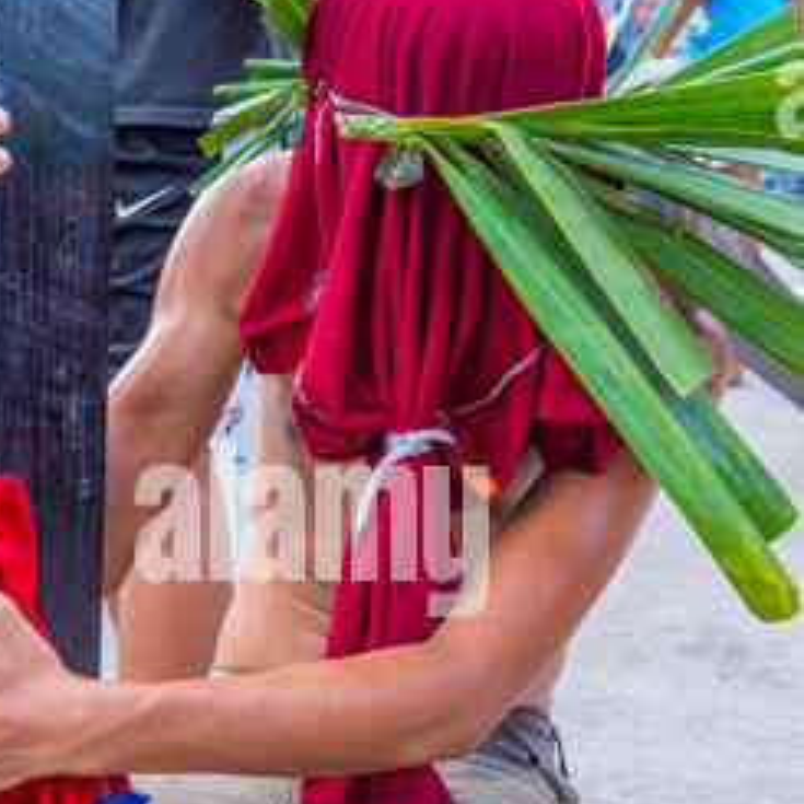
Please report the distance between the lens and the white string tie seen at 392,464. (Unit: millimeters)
It's roughly 1845 mm from the lens.
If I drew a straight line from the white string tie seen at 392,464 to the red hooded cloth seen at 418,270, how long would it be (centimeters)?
Estimated: 15.6 cm.
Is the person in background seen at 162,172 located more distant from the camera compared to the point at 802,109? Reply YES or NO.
YES
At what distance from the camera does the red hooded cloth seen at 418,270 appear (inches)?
Approximately 72.1 in.
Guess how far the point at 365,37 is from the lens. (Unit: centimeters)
The camera is 184.2 cm from the point at 365,37.
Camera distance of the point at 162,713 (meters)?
Estimated at 1.672 m.
